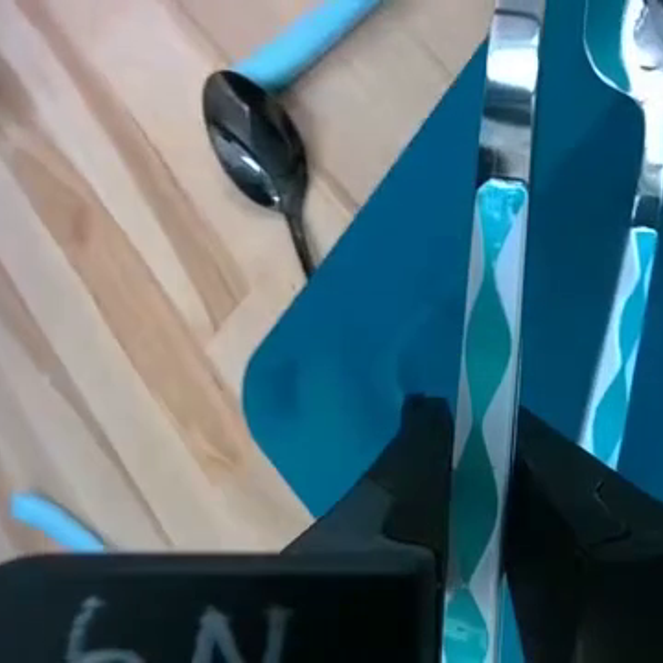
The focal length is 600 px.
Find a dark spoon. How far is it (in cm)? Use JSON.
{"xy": [256, 144], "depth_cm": 21.7}
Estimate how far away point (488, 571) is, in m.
0.074
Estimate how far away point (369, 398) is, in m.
0.205
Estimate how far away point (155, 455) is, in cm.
28.8
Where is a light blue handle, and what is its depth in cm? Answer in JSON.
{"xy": [290, 54], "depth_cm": 22.1}
